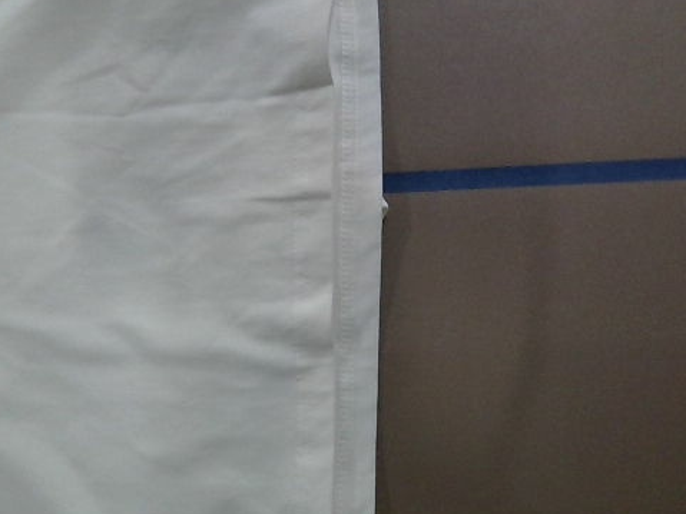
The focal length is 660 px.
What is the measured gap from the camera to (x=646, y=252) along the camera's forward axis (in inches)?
12.10

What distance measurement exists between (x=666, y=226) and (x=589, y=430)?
0.100 metres

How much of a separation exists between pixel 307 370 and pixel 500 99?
0.519 ft

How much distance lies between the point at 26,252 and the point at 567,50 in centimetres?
28.4

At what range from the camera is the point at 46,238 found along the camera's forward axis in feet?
1.100

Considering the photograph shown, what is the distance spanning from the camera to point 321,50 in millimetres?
316

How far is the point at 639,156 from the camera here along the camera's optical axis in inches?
12.17

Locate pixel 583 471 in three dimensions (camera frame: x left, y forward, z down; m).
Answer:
(-0.111, 0.305, 0.100)

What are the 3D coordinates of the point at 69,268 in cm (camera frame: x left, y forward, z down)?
(13.8, 33.3, 0.6)

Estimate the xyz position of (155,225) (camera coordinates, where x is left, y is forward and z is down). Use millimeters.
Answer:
(93, 326, -16)

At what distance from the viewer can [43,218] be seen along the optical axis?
0.336 meters

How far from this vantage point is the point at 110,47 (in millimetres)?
334

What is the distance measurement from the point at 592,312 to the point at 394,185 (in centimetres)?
11.0

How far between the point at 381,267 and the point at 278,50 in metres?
0.115

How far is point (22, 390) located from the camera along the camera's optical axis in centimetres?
33.4

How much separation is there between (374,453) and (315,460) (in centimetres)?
2.9

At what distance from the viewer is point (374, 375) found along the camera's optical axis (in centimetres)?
31.6

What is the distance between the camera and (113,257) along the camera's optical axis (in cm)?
33.0
